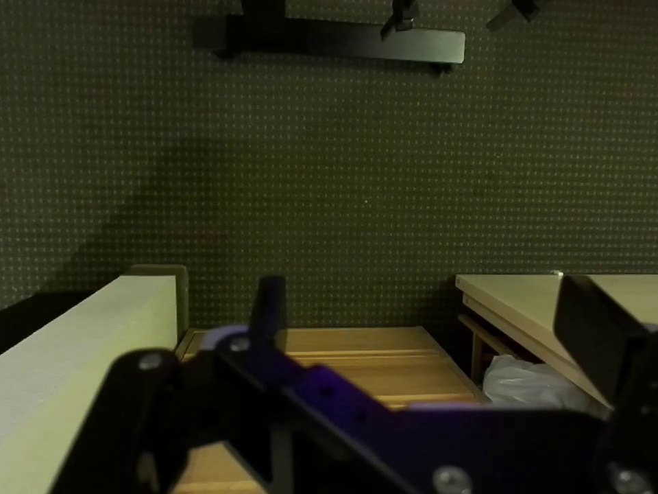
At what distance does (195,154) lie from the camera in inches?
51.68

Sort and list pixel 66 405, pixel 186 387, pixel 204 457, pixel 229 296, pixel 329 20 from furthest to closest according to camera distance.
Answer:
pixel 229 296, pixel 329 20, pixel 204 457, pixel 66 405, pixel 186 387

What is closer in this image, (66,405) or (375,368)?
(66,405)

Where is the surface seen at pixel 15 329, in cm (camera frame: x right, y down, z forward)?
(-59.0, 15.6, 94.9)

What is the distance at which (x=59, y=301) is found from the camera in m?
1.198

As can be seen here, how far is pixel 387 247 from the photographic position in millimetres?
1412

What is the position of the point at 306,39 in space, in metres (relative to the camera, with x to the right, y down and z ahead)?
(-0.056, -0.509, 1.237)

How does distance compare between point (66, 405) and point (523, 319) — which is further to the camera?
point (523, 319)

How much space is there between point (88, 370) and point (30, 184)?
80.4cm

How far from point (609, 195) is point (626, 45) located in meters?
0.413

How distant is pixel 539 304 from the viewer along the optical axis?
44.71 inches

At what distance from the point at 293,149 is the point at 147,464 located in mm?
1296

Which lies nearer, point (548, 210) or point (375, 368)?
point (375, 368)

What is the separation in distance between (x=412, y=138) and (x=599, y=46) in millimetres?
576

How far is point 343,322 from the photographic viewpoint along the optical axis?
4.700 ft

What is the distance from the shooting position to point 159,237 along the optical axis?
4.382ft

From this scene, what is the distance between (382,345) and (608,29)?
1.063m

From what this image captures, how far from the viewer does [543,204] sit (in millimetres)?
1439

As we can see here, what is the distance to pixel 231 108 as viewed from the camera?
4.285 feet

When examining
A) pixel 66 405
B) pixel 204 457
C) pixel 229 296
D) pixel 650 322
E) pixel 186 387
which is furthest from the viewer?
pixel 229 296

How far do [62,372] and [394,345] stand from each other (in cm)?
83.4

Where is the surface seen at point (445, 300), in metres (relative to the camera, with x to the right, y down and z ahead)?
(0.338, 0.154, 1.452)

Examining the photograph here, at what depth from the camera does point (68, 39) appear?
4.061 ft
